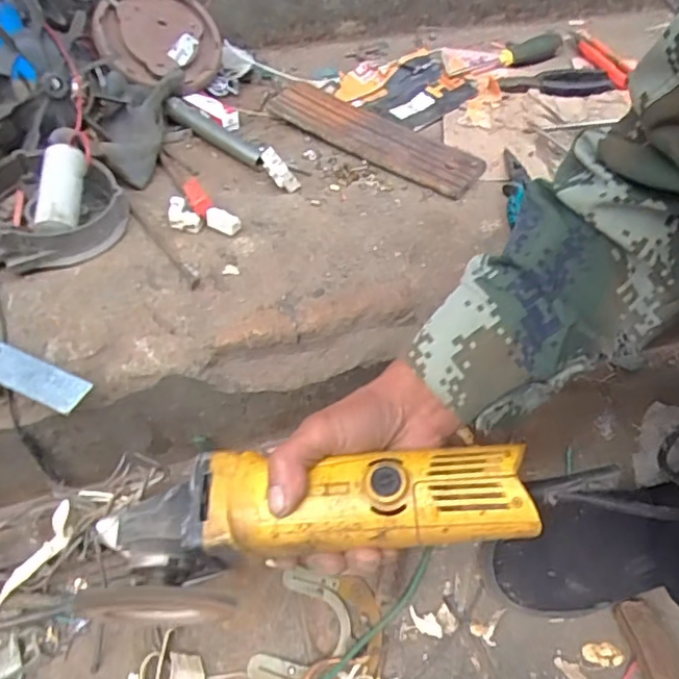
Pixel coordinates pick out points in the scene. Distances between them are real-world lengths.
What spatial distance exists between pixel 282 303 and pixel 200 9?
47.2 centimetres

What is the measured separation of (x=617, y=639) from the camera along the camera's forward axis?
19.30 inches

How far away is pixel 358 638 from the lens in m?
0.482

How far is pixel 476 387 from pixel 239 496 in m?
0.168

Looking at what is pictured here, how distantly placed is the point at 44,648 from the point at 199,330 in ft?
0.928

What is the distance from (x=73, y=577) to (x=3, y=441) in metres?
0.131

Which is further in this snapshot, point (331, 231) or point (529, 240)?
point (331, 231)

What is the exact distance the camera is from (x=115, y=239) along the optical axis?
554mm

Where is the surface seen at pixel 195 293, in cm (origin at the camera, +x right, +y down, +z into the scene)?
(-13.1, -4.2, 53.3)

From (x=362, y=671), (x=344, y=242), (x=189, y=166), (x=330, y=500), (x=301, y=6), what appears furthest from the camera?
(x=301, y=6)

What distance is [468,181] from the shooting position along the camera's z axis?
63.2 centimetres

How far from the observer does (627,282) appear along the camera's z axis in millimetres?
376

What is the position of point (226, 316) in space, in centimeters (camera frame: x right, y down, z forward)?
(-10.2, -2.1, 52.9)

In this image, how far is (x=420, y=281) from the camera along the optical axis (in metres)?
0.574

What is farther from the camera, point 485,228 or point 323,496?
point 485,228

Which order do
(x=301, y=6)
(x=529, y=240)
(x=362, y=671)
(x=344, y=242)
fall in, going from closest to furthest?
(x=529, y=240) → (x=362, y=671) → (x=344, y=242) → (x=301, y=6)

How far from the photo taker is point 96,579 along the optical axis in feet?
1.662

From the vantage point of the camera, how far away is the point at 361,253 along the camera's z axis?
0.585 m

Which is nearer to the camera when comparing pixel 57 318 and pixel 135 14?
pixel 57 318

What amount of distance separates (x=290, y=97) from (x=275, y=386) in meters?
0.393

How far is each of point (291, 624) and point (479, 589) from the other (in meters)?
0.166

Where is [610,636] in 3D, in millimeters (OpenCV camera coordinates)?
(228, 249, 491)

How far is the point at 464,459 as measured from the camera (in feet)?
1.159
